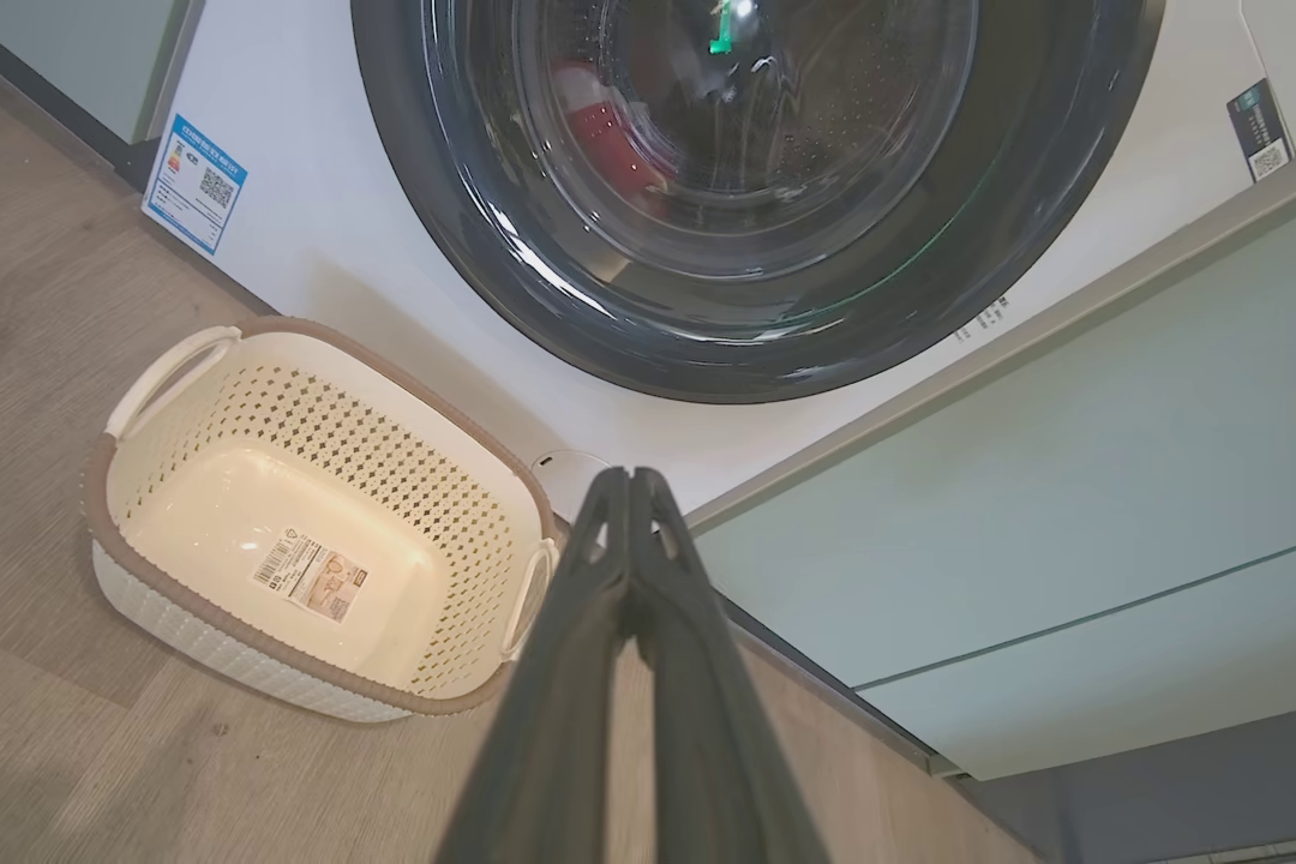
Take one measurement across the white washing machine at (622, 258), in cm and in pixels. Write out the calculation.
Physical span ≈ 77.7 cm
Edge pixels: (208, 258), (1128, 258)
Apparent span = 1128 - 208 = 920 px
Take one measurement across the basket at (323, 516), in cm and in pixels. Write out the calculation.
Physical span ≈ 25.0 cm
Edge pixels: (241, 682), (397, 370)
Apparent span = sqrt((397 - 241)^2 + (682 - 370)^2) = 349 px
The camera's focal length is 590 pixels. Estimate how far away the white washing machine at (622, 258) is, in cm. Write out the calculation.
Distance = focal length * physical span / apparent span = 590 * 77.7 / 920 = 49.8 cm
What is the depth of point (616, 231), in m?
0.474
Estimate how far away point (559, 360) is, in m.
0.505
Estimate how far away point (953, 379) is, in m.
0.501
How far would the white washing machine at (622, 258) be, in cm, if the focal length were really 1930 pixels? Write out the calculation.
Distance = focal length * physical span / apparent span = 1930 * 77.7 / 920 = 163.0 cm
